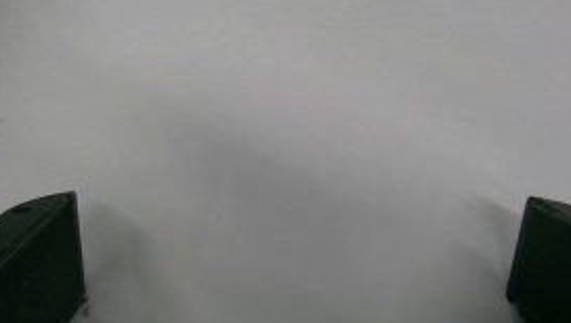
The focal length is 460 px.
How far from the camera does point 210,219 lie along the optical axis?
128 mm

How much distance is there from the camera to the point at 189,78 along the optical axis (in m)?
0.14

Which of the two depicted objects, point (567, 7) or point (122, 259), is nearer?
point (122, 259)

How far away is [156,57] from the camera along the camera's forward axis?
14.5cm

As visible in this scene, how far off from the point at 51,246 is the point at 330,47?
103 mm

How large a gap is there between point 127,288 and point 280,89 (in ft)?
0.24

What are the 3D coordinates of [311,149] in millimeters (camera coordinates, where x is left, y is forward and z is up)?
(-7, 135, 3)

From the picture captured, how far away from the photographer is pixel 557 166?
0.439ft

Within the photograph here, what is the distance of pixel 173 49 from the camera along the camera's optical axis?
0.15 metres

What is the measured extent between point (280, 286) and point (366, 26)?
88 mm

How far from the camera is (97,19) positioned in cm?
15.0

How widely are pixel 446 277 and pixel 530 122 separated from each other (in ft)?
0.18

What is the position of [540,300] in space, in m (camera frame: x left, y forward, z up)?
(-0.047, 0.088, -0.026)

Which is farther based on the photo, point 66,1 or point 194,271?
point 66,1

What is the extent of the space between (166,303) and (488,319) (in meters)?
0.09

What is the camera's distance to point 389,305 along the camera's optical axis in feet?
0.40

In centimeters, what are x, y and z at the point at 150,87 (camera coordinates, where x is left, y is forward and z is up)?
(4.3, 14.1, 2.3)

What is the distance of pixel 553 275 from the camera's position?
8.4 centimetres

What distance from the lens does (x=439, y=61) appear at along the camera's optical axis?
0.15 m
